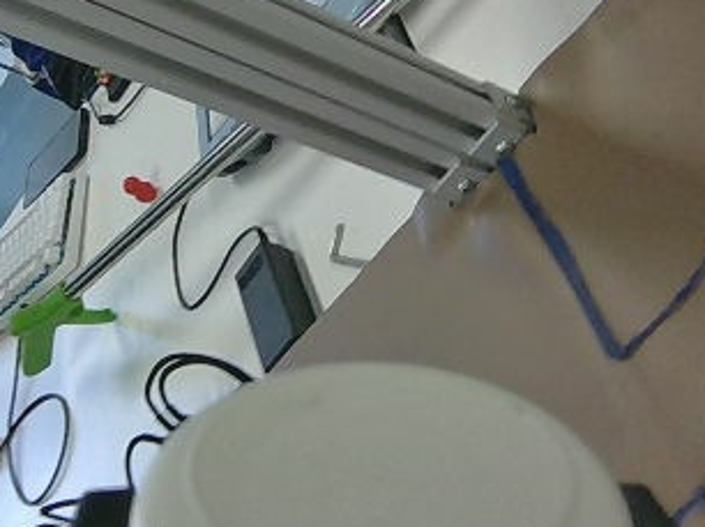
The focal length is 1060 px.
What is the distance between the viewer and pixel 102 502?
152 mm

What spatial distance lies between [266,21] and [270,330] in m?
0.38

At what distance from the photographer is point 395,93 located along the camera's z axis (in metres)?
0.53

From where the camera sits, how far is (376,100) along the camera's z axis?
523 millimetres

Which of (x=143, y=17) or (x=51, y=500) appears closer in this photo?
(x=143, y=17)

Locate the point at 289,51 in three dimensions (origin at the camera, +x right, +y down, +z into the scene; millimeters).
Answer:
(-30, -99, 493)

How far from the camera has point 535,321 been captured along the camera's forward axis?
54.2 cm

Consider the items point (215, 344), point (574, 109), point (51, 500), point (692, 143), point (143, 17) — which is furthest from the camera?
point (51, 500)

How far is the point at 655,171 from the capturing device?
503mm

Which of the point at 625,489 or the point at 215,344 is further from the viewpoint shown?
the point at 215,344

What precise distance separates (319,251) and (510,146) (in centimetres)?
28.9

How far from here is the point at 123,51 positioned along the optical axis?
464 millimetres

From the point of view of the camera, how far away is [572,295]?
52.7 centimetres

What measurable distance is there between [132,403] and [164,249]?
0.15 meters

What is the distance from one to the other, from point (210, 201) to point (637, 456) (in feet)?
1.93

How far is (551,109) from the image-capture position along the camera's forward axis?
22.16 inches

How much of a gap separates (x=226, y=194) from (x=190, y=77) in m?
0.49

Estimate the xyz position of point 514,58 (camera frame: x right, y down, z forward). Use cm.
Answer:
(10.9, -13.8, 71.3)

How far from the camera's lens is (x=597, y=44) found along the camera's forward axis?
548 mm

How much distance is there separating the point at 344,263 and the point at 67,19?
1.279ft

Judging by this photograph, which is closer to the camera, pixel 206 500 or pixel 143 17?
pixel 206 500

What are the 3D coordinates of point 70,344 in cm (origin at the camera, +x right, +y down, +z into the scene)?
(-30.7, 8.8, 116.2)

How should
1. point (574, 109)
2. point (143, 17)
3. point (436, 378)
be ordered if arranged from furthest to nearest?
point (574, 109), point (143, 17), point (436, 378)
